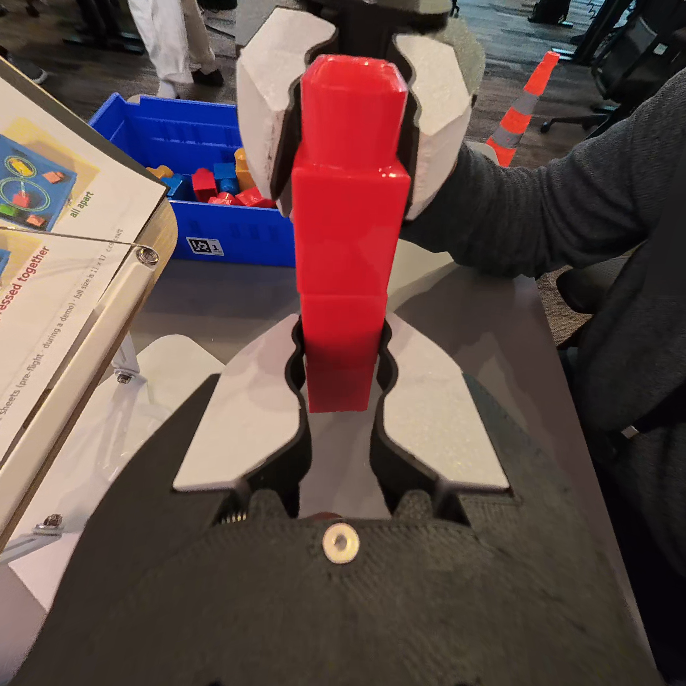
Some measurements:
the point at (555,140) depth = 2193 mm
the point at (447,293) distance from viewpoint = 416 mm
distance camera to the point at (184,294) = 373 mm
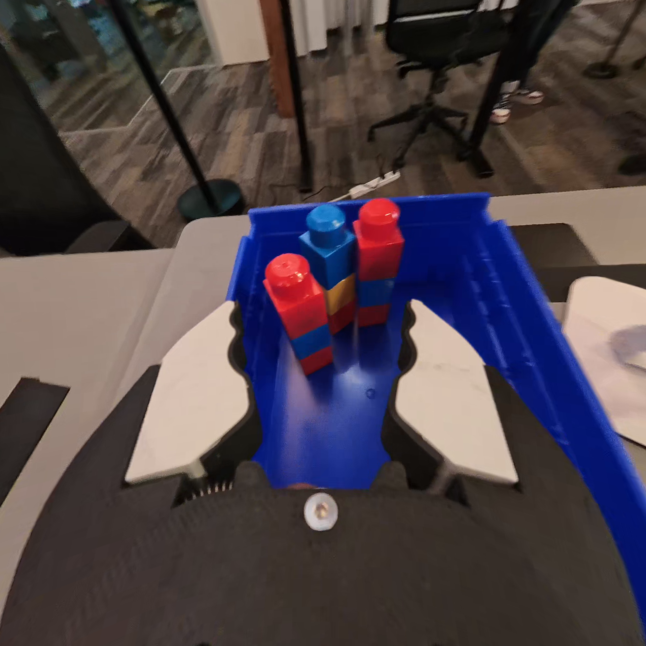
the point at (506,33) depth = 1227 mm
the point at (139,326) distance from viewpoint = 372 mm
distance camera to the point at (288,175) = 1737 mm
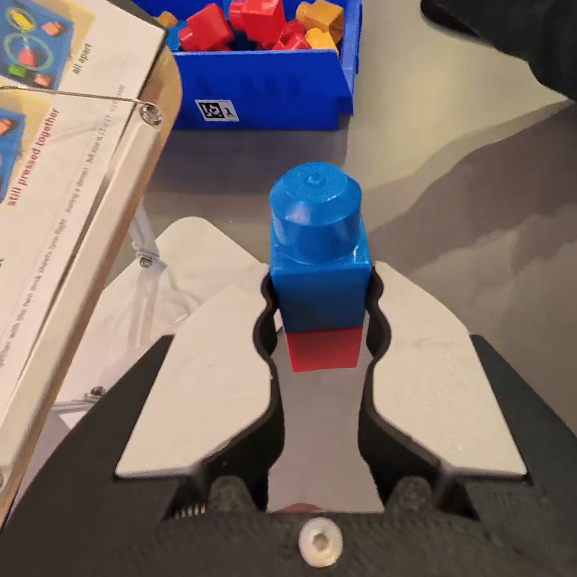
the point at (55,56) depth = 200 mm
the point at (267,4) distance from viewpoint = 403 mm
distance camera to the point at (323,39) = 415 mm
